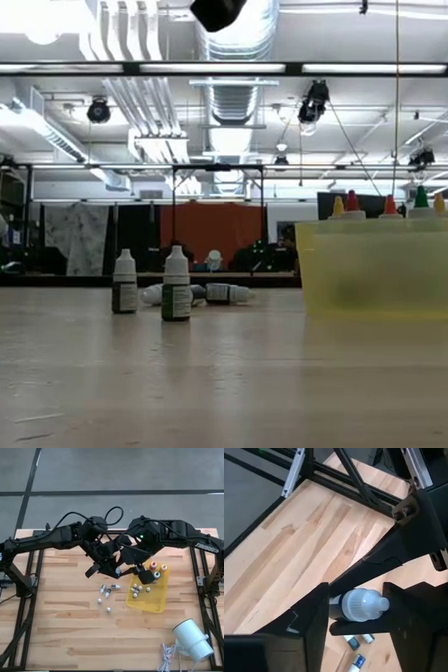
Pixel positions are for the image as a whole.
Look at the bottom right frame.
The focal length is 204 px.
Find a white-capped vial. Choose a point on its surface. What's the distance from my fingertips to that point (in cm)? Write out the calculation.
Where the fingertips would meet: pixel (360, 593), depth ~ 10.9 cm
White-capped vial: pixel (356, 605), depth ~ 10.5 cm
Ahead = object depth - fingertip depth = 10.5 - 10.9 = -0.4 cm
Right of the fingertips ~ -0.2 cm
Down from the fingertips ~ 0.6 cm
Straight-line distance = sqrt(ahead**2 + right**2 + down**2) = sqrt((-0.4)**2 + (-0.2)**2 + 0.6**2) = 0.7 cm
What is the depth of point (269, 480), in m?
1.83
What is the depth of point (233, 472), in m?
1.83
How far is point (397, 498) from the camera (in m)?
0.64
